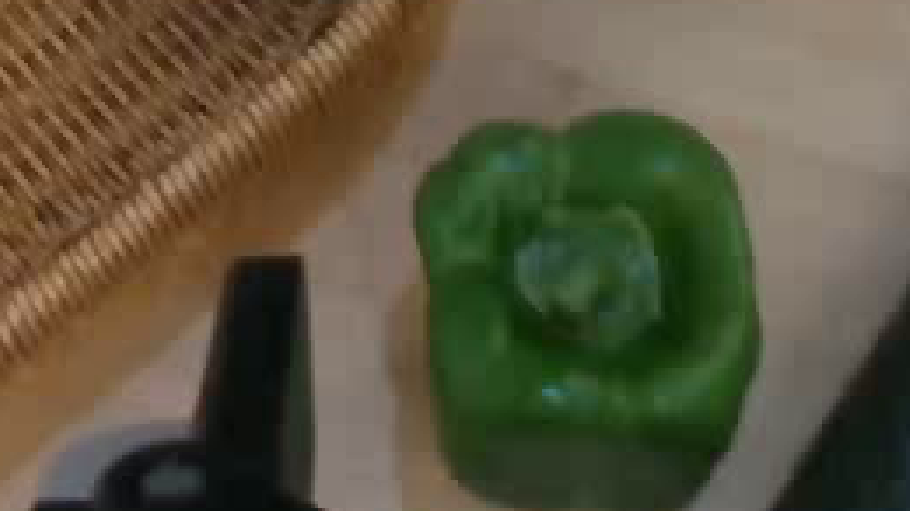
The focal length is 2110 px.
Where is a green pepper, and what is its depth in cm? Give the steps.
Pixel: (596, 341)
Endpoints: (427, 335), (755, 301)
Span in pixels = √((755 − 427)² + (335 − 301)²) = 330 px
True span ≈ 6.4 cm
Depth = focal length × true span ÷ span in pixels = 2110 × 6.4 ÷ 330 = 40.9 cm
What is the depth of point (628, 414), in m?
0.393
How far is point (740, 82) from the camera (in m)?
0.503
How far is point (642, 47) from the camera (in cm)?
51.2
